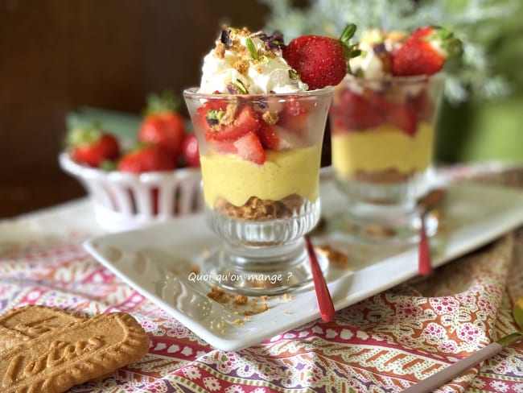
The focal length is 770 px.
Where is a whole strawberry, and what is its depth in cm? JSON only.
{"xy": [321, 58], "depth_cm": 39.4}
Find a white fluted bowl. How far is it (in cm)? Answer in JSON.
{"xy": [137, 195], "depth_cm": 55.1}
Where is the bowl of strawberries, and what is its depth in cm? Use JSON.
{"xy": [137, 169], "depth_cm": 55.0}
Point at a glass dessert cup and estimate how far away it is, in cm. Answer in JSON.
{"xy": [261, 184], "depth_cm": 40.6}
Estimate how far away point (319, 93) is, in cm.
39.7
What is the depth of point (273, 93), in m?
0.393
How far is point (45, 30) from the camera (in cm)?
67.2
